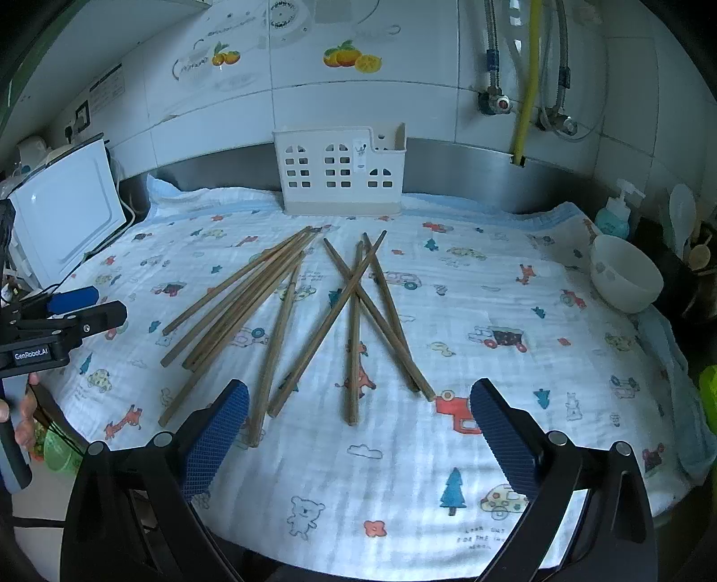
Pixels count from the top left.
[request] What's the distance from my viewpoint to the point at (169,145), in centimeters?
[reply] 43.9 cm or so.
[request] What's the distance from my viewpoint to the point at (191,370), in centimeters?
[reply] 20.4 cm or so.
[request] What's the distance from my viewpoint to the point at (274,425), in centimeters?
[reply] 17.2 cm or so.
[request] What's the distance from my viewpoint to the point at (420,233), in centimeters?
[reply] 37.0 cm or so.
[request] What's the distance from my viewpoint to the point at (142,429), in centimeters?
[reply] 15.6 cm or so.
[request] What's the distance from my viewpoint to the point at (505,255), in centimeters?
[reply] 32.6 cm or so.
